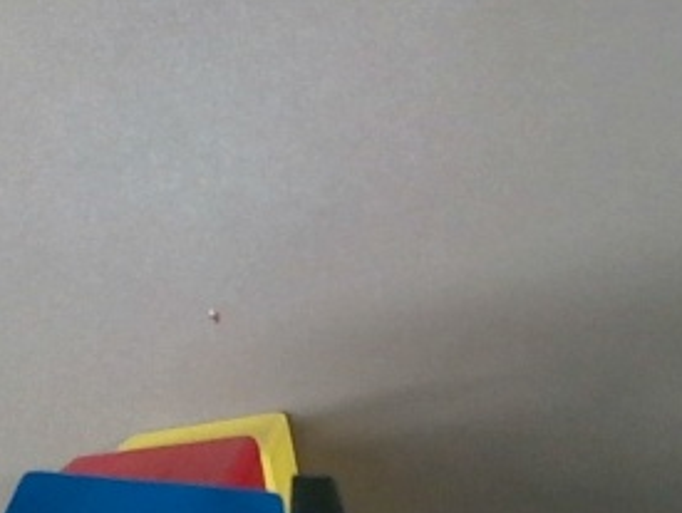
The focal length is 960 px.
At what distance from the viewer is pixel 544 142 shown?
0.281 m

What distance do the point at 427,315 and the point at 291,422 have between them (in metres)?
0.051

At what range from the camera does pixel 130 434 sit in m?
0.292

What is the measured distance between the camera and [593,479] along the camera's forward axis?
0.935ft

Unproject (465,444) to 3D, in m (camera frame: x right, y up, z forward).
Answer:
(0.034, -0.053, 0.286)

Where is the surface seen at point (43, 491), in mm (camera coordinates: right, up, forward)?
(-50, -40, 160)

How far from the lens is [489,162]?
0.282m

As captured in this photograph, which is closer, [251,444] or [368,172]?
[251,444]

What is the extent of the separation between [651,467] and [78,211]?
0.180m

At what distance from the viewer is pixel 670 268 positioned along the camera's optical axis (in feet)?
0.922

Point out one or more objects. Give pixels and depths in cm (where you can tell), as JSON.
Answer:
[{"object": "deep red block", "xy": [177, 467]}, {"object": "yellow block", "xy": [279, 439], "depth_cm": 27.5}]

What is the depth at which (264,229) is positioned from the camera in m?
0.286

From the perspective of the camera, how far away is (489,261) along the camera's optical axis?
0.284 meters

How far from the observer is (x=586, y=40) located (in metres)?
0.279

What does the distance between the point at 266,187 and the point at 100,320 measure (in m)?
0.066

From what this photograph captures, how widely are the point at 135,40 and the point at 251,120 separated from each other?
0.044m

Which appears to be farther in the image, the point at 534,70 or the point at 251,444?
the point at 534,70

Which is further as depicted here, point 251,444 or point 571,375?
point 571,375
